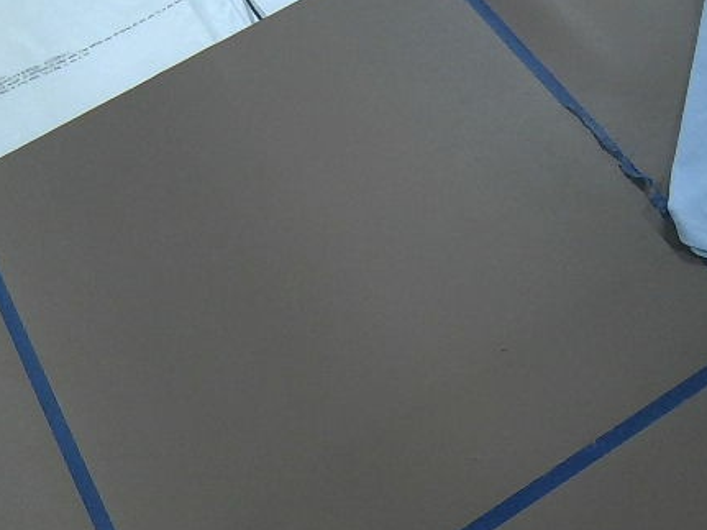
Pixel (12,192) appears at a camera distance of 561 mm.
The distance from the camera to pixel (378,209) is 521 mm.
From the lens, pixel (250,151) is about 553 mm away.
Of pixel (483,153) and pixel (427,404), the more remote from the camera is pixel (483,153).
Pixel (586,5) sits 575 mm from the camera.
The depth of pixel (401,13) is 591 mm.
